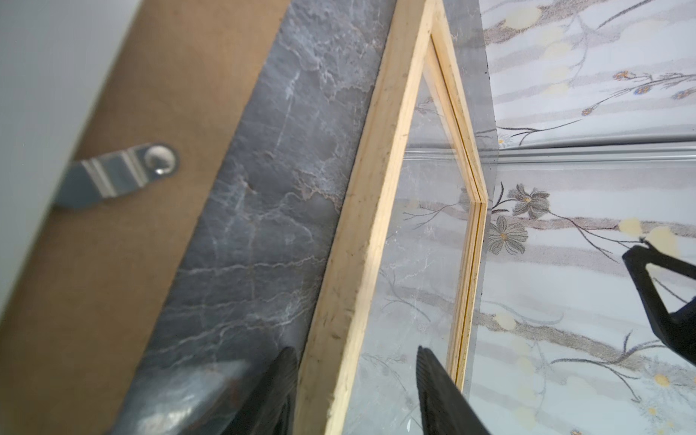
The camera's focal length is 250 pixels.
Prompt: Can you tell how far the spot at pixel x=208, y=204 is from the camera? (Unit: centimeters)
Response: It's about 7.3 cm away.

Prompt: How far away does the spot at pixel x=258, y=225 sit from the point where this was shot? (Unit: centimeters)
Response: Somewhere near 8.7 cm.

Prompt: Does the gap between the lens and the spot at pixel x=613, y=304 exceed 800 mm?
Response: no

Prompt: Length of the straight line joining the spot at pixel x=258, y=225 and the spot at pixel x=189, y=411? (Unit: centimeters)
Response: I get 5.3 cm.

